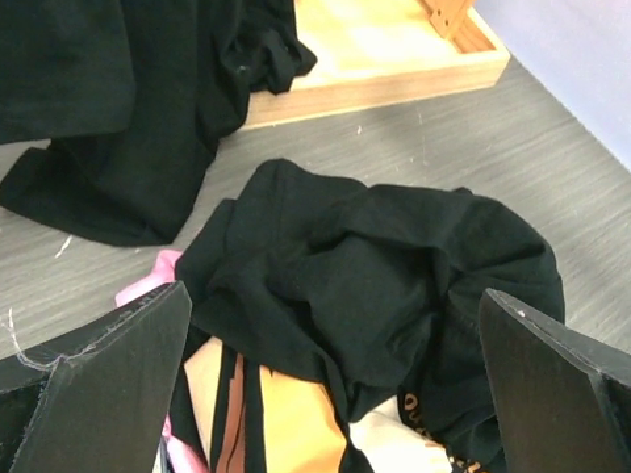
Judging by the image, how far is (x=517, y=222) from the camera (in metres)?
0.270

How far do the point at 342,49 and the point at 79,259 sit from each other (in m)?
0.427

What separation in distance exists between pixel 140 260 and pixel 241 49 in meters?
0.225

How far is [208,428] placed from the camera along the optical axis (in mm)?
277

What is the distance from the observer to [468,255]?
27.2 cm

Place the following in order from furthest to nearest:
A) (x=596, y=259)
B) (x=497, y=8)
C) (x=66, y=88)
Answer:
(x=497, y=8) → (x=596, y=259) → (x=66, y=88)

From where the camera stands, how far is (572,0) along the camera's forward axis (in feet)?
2.396

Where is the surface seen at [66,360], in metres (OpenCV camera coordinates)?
(-0.043, 0.021, 0.090)

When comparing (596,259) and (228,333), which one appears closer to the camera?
(228,333)

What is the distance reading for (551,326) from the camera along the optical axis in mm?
109

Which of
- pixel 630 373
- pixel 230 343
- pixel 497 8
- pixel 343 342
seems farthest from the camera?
pixel 497 8

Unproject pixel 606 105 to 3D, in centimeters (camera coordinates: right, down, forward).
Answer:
(43.3, -19.5, 74.2)

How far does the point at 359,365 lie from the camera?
0.843 ft

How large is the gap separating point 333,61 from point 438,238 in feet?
1.525

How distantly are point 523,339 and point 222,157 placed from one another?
473 mm

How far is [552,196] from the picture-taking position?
0.623 metres

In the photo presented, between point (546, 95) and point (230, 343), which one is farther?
point (546, 95)

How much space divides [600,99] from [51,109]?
0.739 m

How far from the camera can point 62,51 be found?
0.297 metres

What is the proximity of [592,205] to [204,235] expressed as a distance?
51.7 centimetres

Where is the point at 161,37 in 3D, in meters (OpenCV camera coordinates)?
(-0.123, -0.159, 0.416)

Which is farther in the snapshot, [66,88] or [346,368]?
[66,88]

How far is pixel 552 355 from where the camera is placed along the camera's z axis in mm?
97
